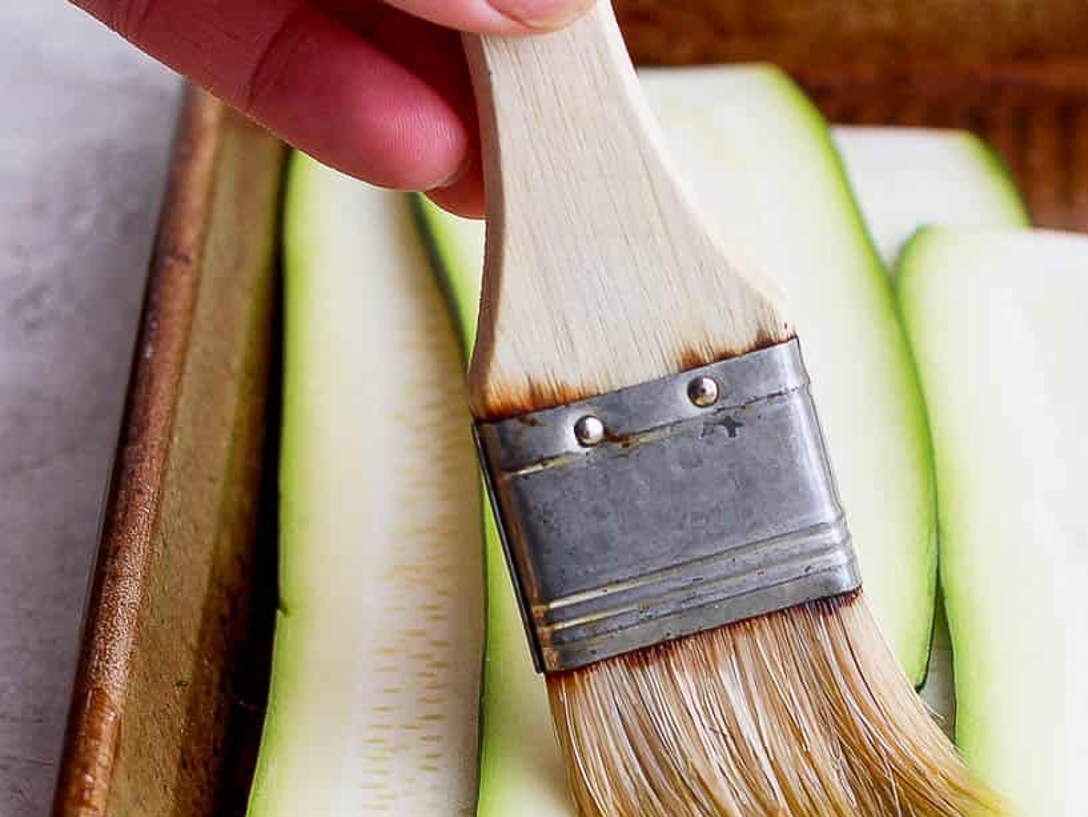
the metal ferrule grip opening: 4 centimeters.
